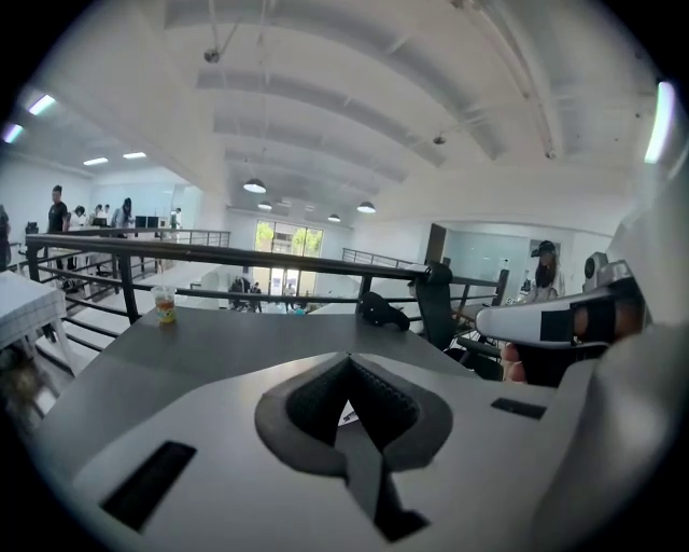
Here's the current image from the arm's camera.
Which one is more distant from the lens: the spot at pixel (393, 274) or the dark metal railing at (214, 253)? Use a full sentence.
Comparing how far the spot at pixel (393, 274) and the dark metal railing at (214, 253) are from the camera, the farther is the spot at pixel (393, 274).
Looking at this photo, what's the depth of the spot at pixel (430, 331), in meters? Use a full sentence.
In camera coordinates, the spot at pixel (430, 331) has a depth of 0.956 m.
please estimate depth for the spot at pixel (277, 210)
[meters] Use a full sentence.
From where the picture was taken, the spot at pixel (277, 210) is about 6.227 m away.
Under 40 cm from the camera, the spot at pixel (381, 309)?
no
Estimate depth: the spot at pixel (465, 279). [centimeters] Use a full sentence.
In this image, the depth of the spot at pixel (465, 279) is roughly 158.2 cm.
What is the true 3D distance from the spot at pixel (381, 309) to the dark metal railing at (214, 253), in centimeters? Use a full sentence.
Between the spot at pixel (381, 309) and the dark metal railing at (214, 253), the distance is 82.5 cm.
